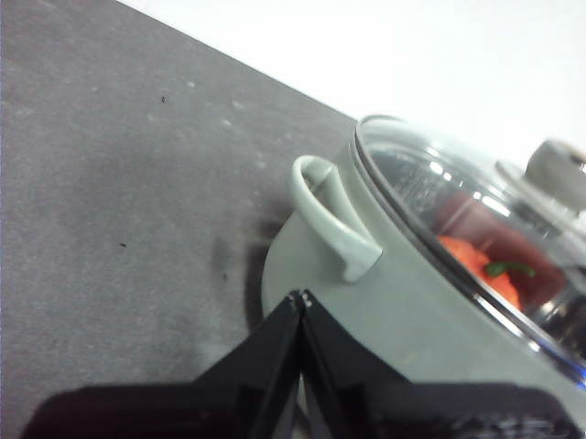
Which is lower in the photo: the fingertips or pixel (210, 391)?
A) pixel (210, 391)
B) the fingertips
A) pixel (210, 391)
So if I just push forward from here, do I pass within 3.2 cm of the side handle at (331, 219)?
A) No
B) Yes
B) Yes
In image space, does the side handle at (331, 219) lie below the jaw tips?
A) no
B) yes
A) no
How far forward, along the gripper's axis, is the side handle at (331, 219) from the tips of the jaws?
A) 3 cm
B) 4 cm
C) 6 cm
C) 6 cm
